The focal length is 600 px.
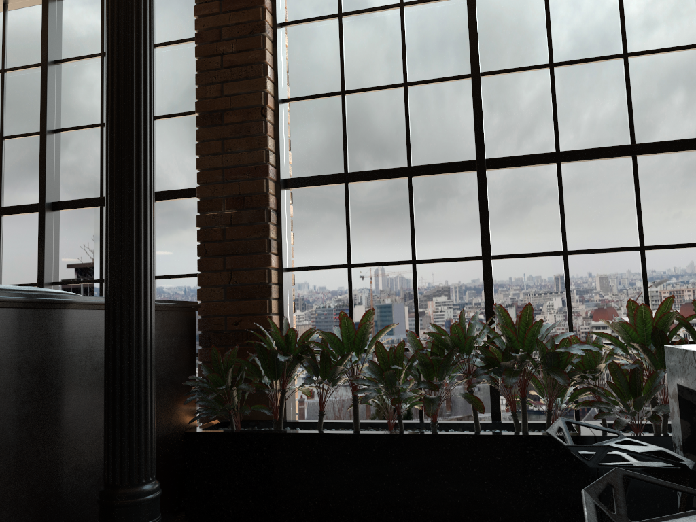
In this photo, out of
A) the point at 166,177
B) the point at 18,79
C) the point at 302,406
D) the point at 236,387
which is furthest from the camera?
the point at 18,79

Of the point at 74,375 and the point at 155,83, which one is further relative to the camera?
the point at 155,83

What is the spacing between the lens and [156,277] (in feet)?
12.9

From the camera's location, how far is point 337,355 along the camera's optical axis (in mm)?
3303

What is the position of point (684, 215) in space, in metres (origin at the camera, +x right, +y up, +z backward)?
(1.78, 0.24, -3.19)

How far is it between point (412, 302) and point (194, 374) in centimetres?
134

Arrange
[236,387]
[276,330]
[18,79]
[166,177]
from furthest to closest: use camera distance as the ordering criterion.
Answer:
[18,79]
[166,177]
[236,387]
[276,330]

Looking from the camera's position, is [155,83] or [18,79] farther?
[18,79]

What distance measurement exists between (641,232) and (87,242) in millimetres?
3450

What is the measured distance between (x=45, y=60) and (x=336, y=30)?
208 cm

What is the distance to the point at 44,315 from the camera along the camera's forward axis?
94.0 inches

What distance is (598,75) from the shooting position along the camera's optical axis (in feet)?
11.0

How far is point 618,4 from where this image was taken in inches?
133

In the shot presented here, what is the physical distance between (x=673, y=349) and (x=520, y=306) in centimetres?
171

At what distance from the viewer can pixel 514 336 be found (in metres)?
2.80

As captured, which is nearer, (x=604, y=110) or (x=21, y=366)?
(x=21, y=366)

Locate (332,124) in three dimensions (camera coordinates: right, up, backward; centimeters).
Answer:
(-10, 84, -373)

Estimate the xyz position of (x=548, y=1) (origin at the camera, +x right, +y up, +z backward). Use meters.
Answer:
(1.15, 1.49, -3.45)

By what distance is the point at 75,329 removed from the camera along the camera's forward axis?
2.55 meters

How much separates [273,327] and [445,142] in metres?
1.47

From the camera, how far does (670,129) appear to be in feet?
10.6

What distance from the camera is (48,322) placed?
2407mm

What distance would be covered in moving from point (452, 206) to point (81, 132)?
8.59 ft
